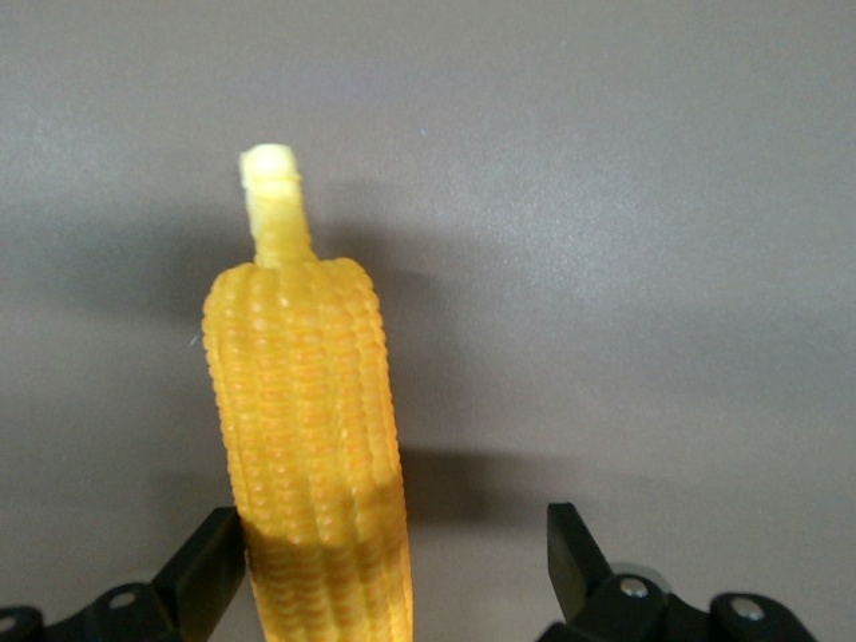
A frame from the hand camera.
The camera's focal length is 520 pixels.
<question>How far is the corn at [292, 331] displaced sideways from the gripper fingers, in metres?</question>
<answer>left 0.023 metres</answer>
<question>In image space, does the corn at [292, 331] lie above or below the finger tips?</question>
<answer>above</answer>
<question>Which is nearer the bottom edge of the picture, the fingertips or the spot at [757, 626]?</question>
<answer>the spot at [757, 626]</answer>
